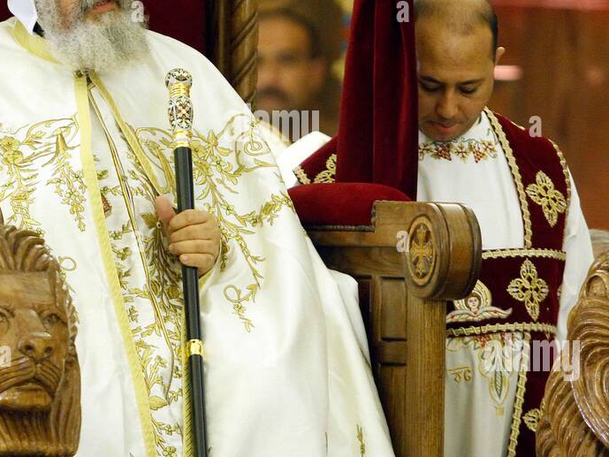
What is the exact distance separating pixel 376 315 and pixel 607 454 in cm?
214

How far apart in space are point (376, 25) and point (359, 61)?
16cm

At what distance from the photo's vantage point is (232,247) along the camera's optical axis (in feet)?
29.3

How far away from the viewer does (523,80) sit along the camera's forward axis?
1939 centimetres

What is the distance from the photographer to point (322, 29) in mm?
18191

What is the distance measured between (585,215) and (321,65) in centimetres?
226

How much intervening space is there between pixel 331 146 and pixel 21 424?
405 centimetres

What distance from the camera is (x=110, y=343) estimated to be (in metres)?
8.36

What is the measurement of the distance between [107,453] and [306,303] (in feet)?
2.45

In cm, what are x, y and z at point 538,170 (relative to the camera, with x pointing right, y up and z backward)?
(66, 16, -1015)

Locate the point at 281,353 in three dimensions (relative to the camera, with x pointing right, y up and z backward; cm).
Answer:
(-5, -29, -840)

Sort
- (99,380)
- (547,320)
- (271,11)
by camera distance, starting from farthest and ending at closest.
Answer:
(271,11), (547,320), (99,380)

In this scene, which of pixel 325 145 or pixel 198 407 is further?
pixel 325 145

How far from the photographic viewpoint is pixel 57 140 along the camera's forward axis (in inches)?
351

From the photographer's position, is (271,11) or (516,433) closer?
(516,433)

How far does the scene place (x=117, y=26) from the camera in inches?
364

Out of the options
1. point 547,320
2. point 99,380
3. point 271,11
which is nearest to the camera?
point 99,380

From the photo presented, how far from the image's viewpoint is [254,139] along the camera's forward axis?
31.0ft

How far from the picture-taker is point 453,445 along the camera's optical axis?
9.52 meters

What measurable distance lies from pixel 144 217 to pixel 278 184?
401mm

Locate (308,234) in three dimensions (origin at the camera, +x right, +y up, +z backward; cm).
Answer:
(1, -2, -919)

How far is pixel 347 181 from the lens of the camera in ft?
31.3
